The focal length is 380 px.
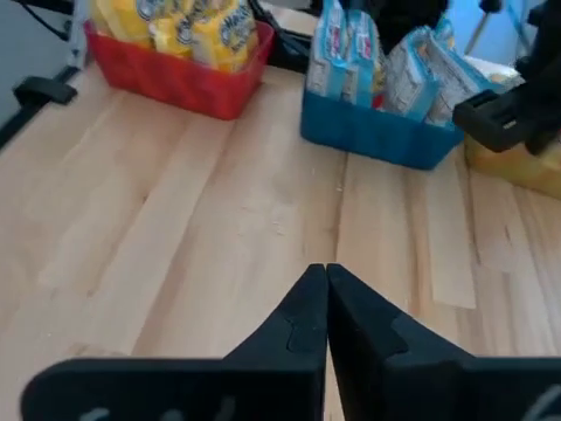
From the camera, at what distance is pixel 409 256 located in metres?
0.36

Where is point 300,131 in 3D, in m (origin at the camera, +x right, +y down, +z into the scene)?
(0.024, -0.091, 0.439)

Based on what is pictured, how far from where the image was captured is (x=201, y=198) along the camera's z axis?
370 mm

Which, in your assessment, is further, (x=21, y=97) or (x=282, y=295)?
(x=21, y=97)

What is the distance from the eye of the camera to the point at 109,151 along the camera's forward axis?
1.280 feet

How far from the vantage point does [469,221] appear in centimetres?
40.4

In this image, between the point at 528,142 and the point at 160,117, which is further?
the point at 160,117

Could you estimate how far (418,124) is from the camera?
0.39m

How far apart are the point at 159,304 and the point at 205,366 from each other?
0.932 feet

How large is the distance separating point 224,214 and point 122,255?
96 mm

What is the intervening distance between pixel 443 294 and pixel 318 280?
0.29m

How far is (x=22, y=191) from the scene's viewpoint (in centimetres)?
34.5

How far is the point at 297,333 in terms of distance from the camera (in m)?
0.07

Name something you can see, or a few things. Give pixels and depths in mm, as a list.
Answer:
- table (313, 222): 371 mm

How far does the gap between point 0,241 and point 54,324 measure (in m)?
0.09

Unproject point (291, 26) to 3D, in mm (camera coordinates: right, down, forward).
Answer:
(18, -288, 593)

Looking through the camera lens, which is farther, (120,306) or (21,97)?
(21,97)

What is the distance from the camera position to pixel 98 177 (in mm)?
368
